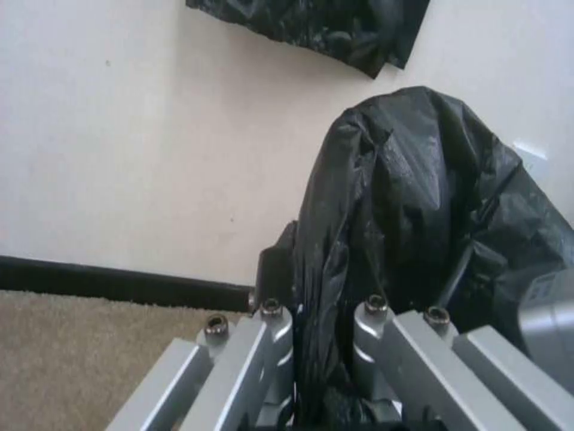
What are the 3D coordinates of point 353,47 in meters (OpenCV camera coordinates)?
(0.087, -0.167, 0.381)

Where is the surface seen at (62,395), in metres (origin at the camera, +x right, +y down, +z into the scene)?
(-0.334, 0.198, 0.427)

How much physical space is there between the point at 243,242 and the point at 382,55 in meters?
0.329

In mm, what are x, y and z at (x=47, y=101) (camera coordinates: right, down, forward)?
(-328, -119, 393)

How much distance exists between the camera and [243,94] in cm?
42.7

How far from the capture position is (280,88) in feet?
1.412

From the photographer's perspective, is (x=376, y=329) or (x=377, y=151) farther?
(x=377, y=151)

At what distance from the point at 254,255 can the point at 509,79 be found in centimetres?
49.2

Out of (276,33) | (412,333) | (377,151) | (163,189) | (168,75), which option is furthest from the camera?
(163,189)

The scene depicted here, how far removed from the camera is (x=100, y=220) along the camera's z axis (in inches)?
19.03

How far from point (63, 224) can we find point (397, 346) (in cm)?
56.0

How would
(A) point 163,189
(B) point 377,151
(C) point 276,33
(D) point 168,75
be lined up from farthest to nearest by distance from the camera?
1. (A) point 163,189
2. (D) point 168,75
3. (C) point 276,33
4. (B) point 377,151

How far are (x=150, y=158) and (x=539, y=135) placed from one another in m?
0.677

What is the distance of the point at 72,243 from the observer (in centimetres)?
49.3

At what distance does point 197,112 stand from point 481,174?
38.3cm

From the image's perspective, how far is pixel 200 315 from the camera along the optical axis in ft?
1.900

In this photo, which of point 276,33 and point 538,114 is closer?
point 276,33

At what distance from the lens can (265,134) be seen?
45.9cm

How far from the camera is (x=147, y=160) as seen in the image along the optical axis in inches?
17.73

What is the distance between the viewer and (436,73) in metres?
0.454

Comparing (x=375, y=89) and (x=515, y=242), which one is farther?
(x=375, y=89)

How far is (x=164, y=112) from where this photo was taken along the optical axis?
1.384ft

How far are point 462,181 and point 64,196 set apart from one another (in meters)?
0.539
